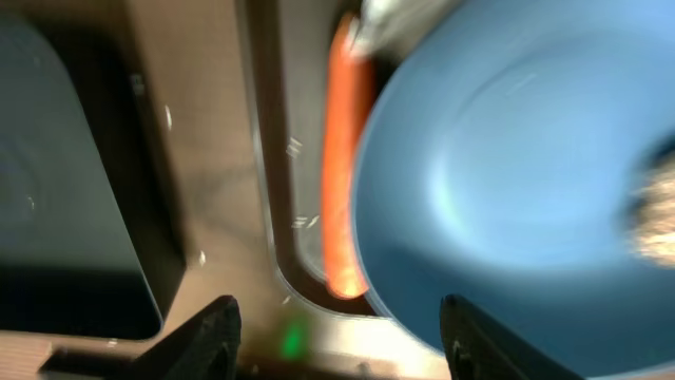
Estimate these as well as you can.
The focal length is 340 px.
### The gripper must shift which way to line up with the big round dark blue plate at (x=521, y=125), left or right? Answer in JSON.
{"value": "right"}

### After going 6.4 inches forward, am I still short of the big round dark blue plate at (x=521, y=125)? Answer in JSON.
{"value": false}

